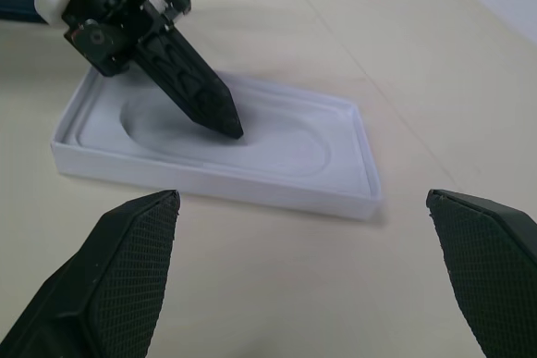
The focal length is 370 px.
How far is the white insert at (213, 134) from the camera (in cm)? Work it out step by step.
Actual size ≈ 17.9 cm
Edges: (65, 112), (373, 159)
Size in pixels = sqrt((373 - 65)^2 + (159 - 112)^2) = 312 px
Depth = focal length * actual size / size in pixels = 370 * 17.9 / 312 = 21.2 cm
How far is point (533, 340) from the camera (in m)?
0.062
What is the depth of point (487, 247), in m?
0.074
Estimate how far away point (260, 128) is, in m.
0.233
